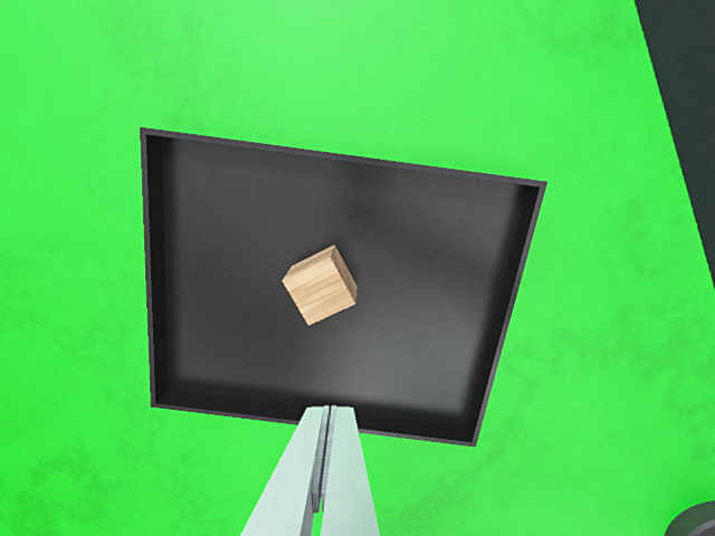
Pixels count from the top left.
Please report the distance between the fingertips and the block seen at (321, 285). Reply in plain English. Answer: The distance from the fingertips to the block seen at (321, 285) is 6.3in.
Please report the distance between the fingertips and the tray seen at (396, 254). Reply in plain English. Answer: The distance from the fingertips to the tray seen at (396, 254) is 7.9in.
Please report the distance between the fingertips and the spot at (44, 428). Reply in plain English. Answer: The distance from the fingertips to the spot at (44, 428) is 16.1in.
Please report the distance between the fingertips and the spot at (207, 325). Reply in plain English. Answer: The distance from the fingertips to the spot at (207, 325) is 9.6in.
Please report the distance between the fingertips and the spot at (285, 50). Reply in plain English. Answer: The distance from the fingertips to the spot at (285, 50) is 10.1in.
